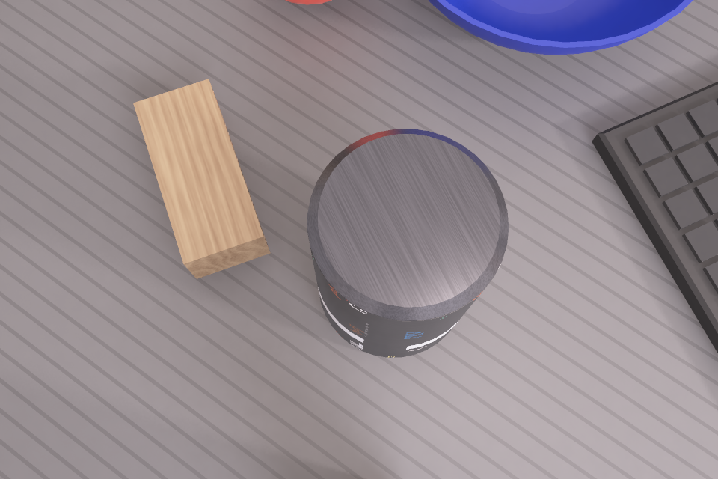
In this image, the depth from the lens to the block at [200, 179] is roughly 346 mm.
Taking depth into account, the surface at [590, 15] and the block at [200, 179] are 236 mm apart.
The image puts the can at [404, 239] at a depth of 255 mm.
